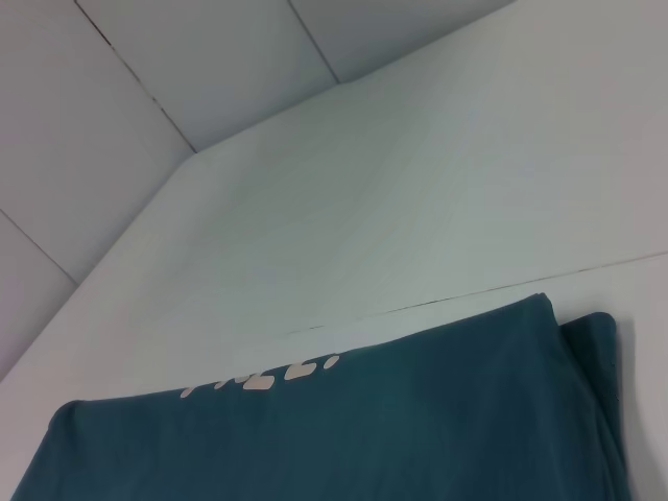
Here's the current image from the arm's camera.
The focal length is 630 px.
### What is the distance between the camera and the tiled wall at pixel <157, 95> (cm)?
The depth is 121.2 centimeters.

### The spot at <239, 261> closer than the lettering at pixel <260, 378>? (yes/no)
No.

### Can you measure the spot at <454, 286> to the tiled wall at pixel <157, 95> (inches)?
Approximately 36.0 inches.

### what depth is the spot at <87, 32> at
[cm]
Approximately 113.3 centimeters.

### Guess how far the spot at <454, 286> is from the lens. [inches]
18.7 inches.

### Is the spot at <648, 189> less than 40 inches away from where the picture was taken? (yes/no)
Yes.

